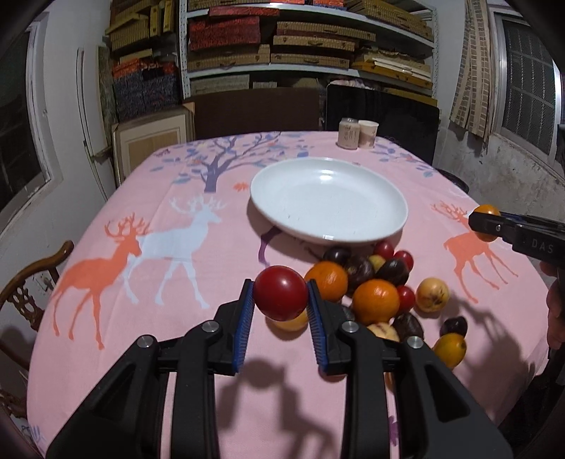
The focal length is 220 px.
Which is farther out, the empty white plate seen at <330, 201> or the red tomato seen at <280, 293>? the empty white plate
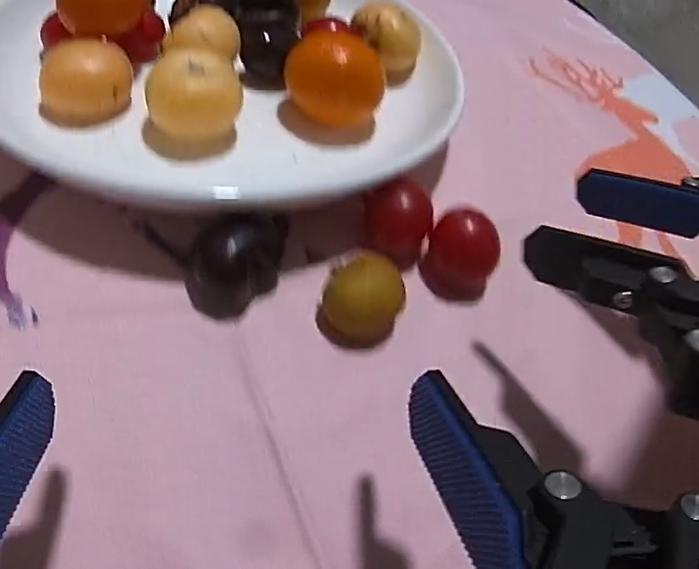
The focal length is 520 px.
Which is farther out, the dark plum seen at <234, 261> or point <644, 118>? point <644, 118>
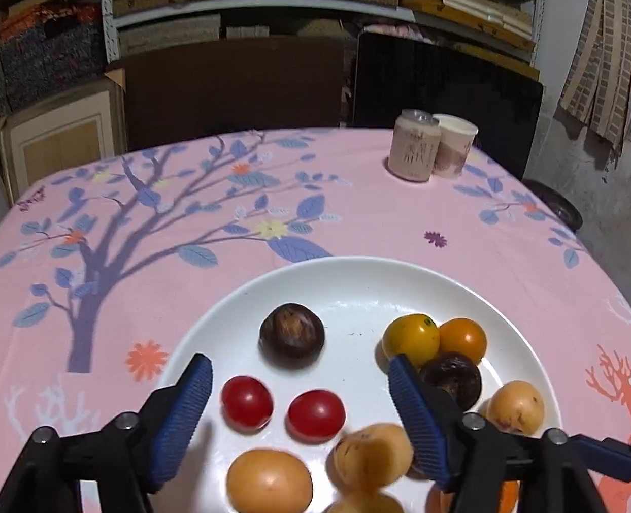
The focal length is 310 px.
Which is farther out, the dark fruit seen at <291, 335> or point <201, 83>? point <201, 83>
